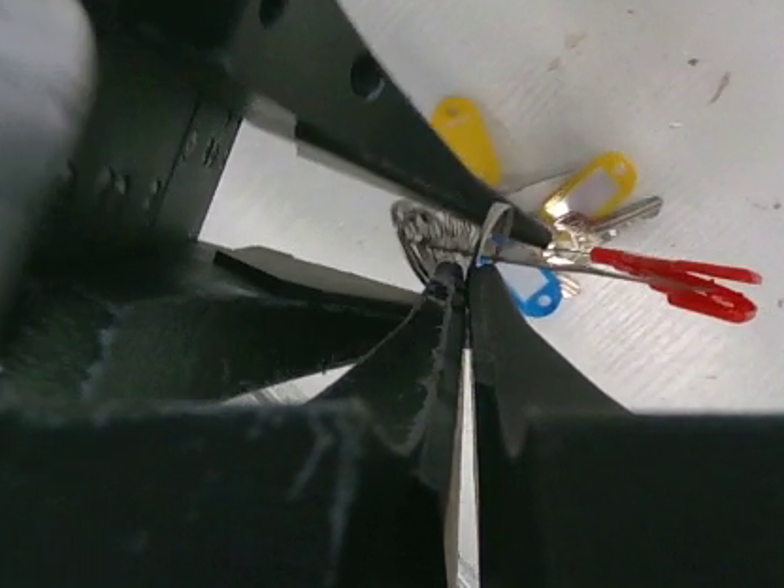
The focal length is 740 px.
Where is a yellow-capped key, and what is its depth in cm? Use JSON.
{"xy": [600, 187], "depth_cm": 32.6}
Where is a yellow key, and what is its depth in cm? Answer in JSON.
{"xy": [458, 123], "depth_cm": 32.8}
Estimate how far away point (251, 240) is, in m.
0.34
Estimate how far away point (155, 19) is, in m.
0.08
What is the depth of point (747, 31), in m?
0.32
